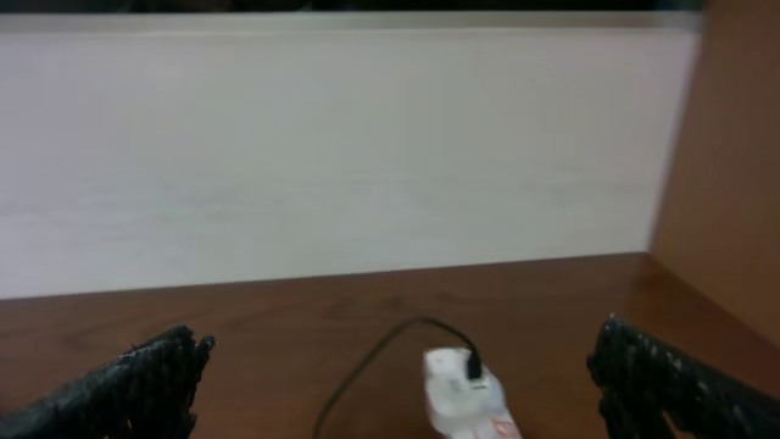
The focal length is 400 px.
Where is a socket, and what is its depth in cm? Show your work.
Position in the image: (463, 396)
Edges: (425, 393), (505, 393)
Apparent span = 505 - 425 = 80 px
Actual span ≈ 7.3 cm
Depth = focal length × actual span / apparent span = 400 × 7.3 / 80 = 36.5 cm
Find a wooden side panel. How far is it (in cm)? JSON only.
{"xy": [733, 145], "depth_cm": 52.2}
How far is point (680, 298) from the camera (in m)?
0.580
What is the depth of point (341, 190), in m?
0.582
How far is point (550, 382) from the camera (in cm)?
44.4
